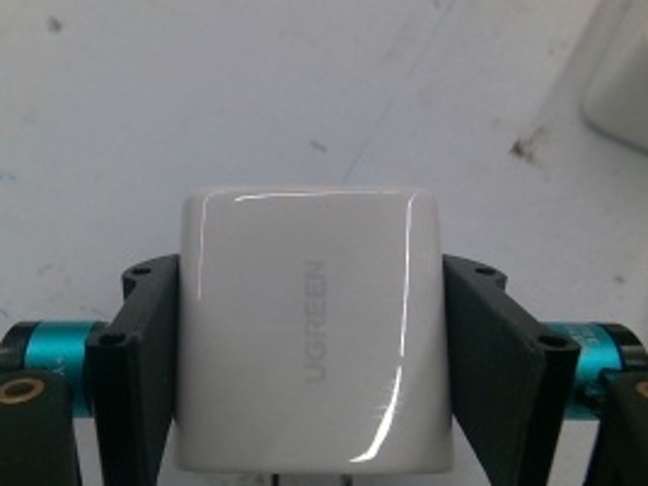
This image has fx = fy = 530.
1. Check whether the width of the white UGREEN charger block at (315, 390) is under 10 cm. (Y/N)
Y
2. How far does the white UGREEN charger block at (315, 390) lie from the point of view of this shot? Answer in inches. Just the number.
3.6
